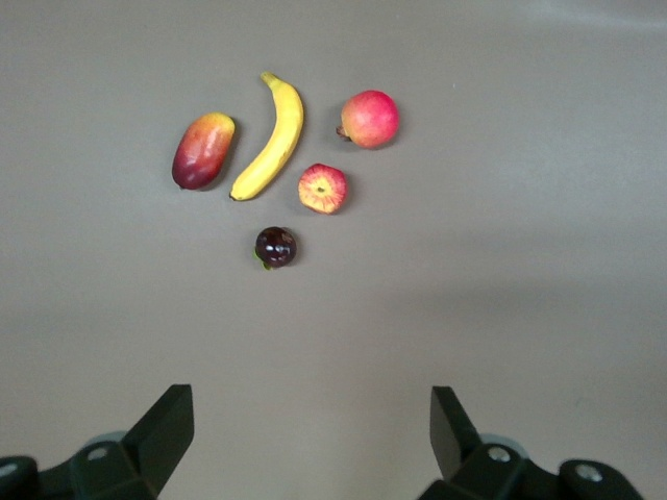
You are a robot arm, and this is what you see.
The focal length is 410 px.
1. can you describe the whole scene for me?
a banana, a red and yellow mango, a small red and yellow apple, a pinkish-red round fruit and a dark purple round one are grouped on a plain grey surface. two black gripper fingers poke in from the bottom corners, and the rest of the surface is empty.
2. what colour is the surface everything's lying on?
plain grey
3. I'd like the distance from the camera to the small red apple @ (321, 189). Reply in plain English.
In camera coordinates, the small red apple @ (321, 189) has a depth of 0.553 m.
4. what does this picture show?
a handful of fruit on a bare grey surface, with a black gripper's two fingers at the bottom edge.
